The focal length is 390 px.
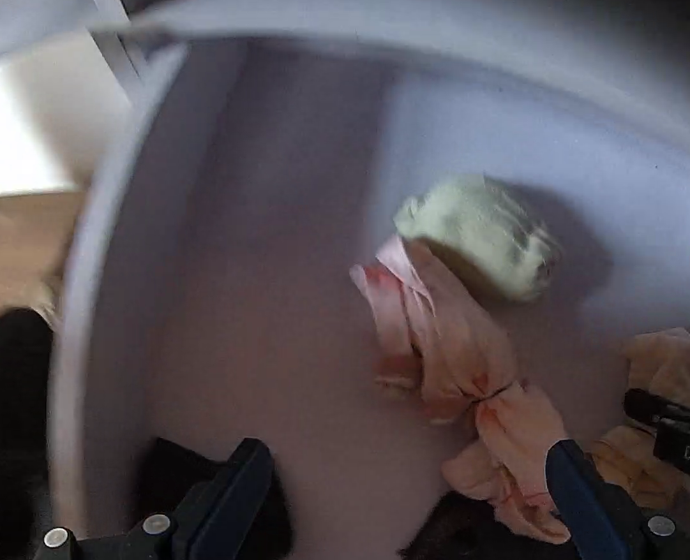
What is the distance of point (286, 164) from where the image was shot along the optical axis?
9.84 inches

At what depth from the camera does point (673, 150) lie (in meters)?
0.26

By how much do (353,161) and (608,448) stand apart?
0.25m

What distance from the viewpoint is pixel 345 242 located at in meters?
0.24

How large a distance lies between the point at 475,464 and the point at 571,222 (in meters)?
0.18

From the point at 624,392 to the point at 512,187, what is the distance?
0.529 ft

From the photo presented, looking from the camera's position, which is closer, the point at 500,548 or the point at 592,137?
the point at 500,548

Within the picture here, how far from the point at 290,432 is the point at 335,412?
0.03 m

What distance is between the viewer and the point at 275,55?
0.28m

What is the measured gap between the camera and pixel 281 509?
0.19 meters

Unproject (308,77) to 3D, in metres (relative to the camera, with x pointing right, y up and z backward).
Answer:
(-0.032, 0.152, -0.269)

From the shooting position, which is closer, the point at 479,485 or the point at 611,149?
the point at 479,485

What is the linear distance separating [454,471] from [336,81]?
0.27 meters

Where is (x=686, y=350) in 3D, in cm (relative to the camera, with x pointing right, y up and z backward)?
(21.8, -3.8, -18.2)

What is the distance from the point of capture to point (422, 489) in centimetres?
19.7

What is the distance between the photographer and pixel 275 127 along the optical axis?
0.26 metres

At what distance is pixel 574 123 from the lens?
266mm

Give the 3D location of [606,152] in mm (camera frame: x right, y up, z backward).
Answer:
(204, 112, -260)

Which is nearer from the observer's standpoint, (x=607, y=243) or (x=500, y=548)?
(x=500, y=548)

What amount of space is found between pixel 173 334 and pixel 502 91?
289 millimetres

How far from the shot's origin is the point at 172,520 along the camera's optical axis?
68 millimetres
